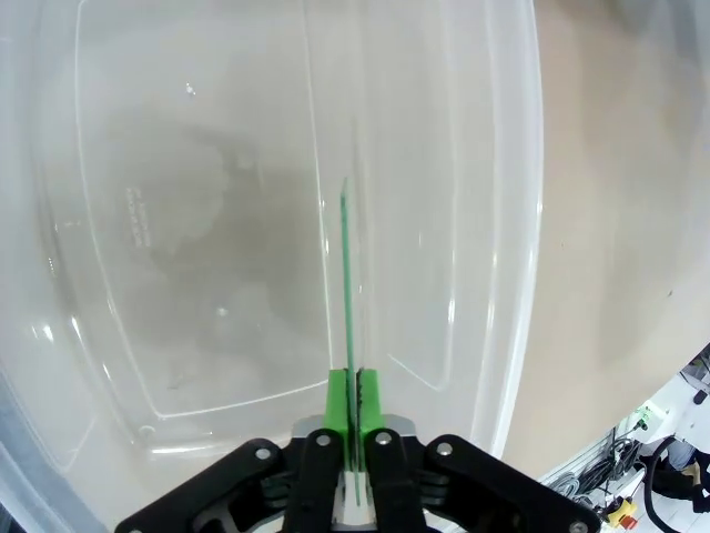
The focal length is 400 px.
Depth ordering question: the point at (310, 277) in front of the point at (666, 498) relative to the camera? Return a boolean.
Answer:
True
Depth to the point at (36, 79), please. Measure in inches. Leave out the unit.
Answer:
5
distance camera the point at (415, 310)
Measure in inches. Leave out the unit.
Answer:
10
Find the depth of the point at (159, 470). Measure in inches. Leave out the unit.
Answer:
8
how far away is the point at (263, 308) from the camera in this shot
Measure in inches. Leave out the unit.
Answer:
8
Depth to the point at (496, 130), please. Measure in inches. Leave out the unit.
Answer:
9
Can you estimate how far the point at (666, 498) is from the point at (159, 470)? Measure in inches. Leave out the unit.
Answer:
118
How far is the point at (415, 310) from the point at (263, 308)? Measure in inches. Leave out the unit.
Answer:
4
